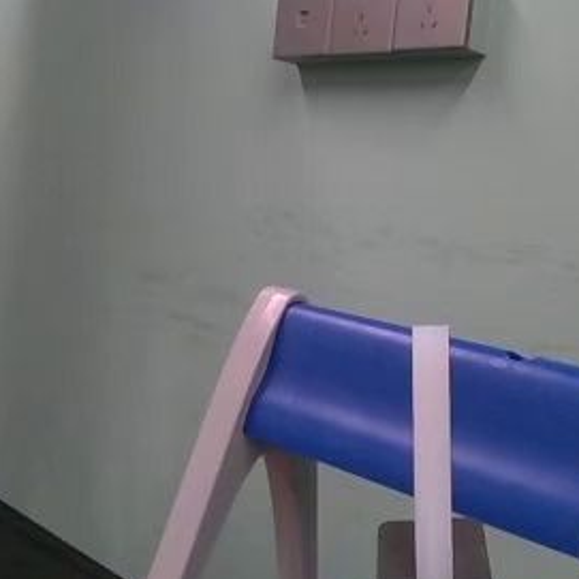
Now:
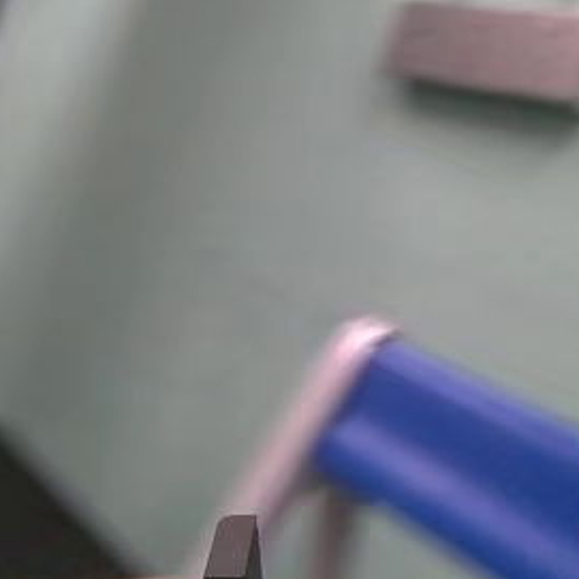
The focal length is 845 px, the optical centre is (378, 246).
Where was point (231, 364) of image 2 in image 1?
[194, 375]
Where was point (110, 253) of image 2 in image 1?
[54, 296]
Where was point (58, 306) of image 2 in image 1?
[17, 360]
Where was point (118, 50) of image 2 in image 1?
[19, 95]
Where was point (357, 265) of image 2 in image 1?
[292, 252]
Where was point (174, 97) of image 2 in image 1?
[83, 129]
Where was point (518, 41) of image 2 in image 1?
[393, 1]
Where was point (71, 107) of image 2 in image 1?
out of view
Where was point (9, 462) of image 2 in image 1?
out of view
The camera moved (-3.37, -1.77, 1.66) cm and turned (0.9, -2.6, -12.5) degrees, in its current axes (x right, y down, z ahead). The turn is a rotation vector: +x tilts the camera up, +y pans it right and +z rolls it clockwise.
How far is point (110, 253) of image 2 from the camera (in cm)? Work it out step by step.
Same point in image 1: (54, 296)
Lens distortion: small
With the camera's turn undone = (54, 296) rotated by (-0.9, 2.6, 12.5) degrees = (92, 242)
Parallax in x = 92 - 110 = -18 px
Pixels from centre = 92 - 378 = -286 px
Depth = (focal length * move right - pixels from centre * move ahead) / parallax = (845 * (-3.37) - (-286) * 1.66) / (-18) = (-2847.65 - (-474.76)) / (-18) = -2372.89 / (-18) = 131.8 cm
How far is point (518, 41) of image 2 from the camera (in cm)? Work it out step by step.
Same point in image 1: (393, 1)
Lens distortion: small
With the camera's turn undone = (393, 1) rotated by (-0.9, 2.6, 12.5) degrees = (482, 28)
Parallax in x = 482 - 518 = -36 px
Pixels from centre = 482 - 378 = 104 px
Depth = (focal length * move right - pixels from centre * move ahead) / parallax = (845 * (-3.37) - 104 * 1.66) / (-36) = (-2847.65 - 172.64) / (-36) = -3020.29 / (-36) = 83.9 cm
